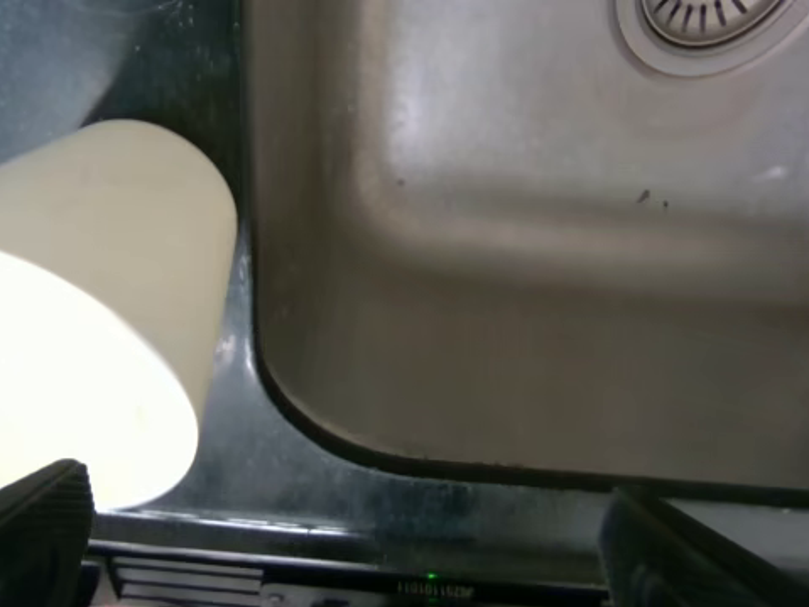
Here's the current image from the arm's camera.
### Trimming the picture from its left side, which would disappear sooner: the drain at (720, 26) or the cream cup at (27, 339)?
The cream cup

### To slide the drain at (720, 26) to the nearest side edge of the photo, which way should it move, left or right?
Right

